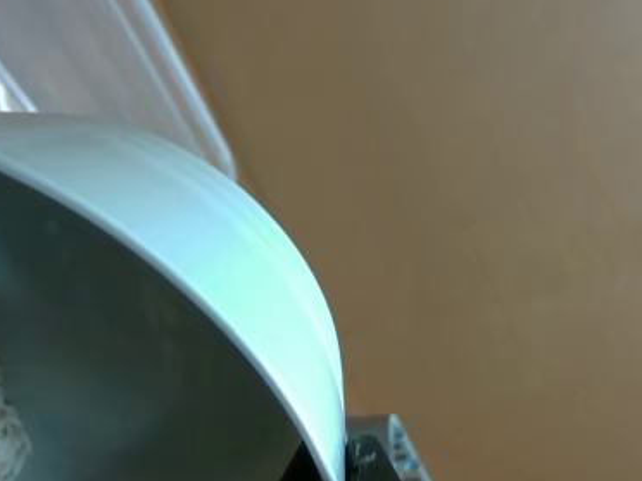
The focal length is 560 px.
Estimate the camera's range to the spot at pixel [75, 468]. (Unit: inches) Format: JSON
Answer:
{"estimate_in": 4.8}
Compared with the spot at pixel [133, 399], is the spot at pixel [385, 274] farther from the camera? Format: JSON
Answer:
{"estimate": true}
How far from the camera would you say the spot at pixel [366, 4] is (inches)? Format: JSON
Answer:
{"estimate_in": 21.4}
Distance, the spot at pixel [75, 468] to the spot at pixel [133, 399] (inches)? Format: JSON
Answer:
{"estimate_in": 0.8}
